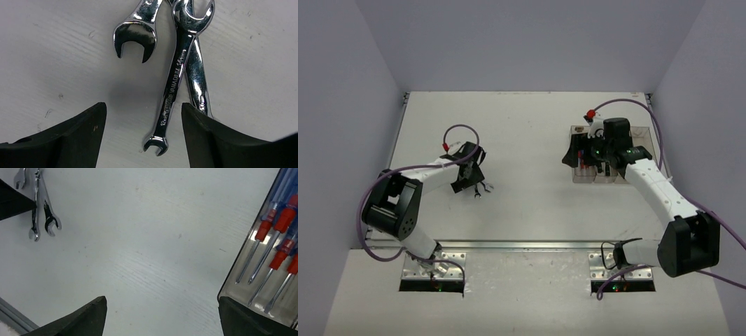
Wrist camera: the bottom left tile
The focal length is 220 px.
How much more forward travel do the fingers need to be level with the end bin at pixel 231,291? 8.5 centimeters or so.
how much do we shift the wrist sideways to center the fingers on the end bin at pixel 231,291 9.4 centimeters to the right or so.
